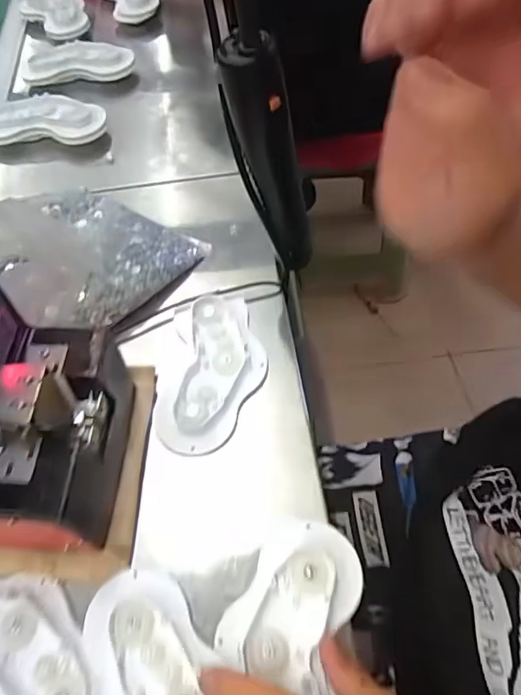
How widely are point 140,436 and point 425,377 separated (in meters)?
1.027

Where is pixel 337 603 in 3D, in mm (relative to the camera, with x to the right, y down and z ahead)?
(45, 152, 301)

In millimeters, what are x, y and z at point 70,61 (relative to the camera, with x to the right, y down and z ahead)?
(-247, -372, 634)

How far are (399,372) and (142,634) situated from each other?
105.8 centimetres

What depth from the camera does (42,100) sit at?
23.40 inches

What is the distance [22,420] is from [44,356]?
55mm

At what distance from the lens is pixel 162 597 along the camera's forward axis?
0.992ft

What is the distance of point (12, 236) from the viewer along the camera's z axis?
0.373m

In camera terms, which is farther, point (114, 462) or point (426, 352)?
point (426, 352)

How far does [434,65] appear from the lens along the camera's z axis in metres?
0.189

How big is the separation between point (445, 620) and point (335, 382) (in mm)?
868

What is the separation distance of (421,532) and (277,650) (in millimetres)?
195

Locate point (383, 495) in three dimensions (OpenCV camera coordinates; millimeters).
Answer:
(111, 135, 464)

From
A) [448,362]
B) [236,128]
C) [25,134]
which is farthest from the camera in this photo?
[448,362]

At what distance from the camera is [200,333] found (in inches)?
16.05

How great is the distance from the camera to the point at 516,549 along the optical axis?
35.8 cm

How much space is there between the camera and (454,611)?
1.300ft

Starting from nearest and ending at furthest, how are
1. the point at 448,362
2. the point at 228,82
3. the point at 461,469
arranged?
the point at 228,82
the point at 461,469
the point at 448,362

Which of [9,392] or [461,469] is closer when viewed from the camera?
[9,392]

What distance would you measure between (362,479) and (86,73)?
1.970ft

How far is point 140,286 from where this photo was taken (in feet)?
1.386

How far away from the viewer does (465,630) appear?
386 millimetres

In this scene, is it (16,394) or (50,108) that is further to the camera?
(50,108)
